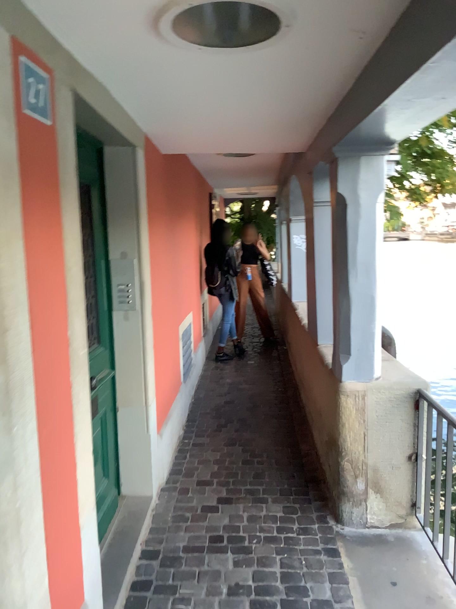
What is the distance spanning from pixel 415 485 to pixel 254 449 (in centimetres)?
127

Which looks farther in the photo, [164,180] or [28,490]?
[164,180]

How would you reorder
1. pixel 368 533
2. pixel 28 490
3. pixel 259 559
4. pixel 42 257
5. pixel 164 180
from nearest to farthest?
pixel 28 490, pixel 42 257, pixel 259 559, pixel 368 533, pixel 164 180

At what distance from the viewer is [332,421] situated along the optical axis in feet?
8.41

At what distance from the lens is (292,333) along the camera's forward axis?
4055 mm

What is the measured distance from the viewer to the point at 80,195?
2.38 meters

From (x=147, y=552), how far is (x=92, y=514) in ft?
2.52

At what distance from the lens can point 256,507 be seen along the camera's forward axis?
2787 mm

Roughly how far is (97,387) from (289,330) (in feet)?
6.33

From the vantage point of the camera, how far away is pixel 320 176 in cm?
302

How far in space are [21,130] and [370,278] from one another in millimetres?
1747

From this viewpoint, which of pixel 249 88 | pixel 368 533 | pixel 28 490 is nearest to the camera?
pixel 28 490

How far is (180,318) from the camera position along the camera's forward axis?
4008mm

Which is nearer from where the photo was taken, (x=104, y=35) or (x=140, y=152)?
(x=104, y=35)

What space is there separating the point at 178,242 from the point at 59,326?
2504 millimetres

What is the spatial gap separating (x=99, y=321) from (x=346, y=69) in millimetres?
1590

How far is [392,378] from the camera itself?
251cm

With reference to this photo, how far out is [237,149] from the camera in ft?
10.5

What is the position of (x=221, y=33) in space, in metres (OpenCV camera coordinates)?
(-0.02, -0.76, 1.45)

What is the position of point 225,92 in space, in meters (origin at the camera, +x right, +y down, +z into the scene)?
(-0.01, -0.81, 1.99)

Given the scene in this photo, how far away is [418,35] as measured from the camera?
1.16 m

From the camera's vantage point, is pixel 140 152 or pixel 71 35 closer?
pixel 71 35

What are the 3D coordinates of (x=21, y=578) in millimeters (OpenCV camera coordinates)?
(-492, 670, 1209)
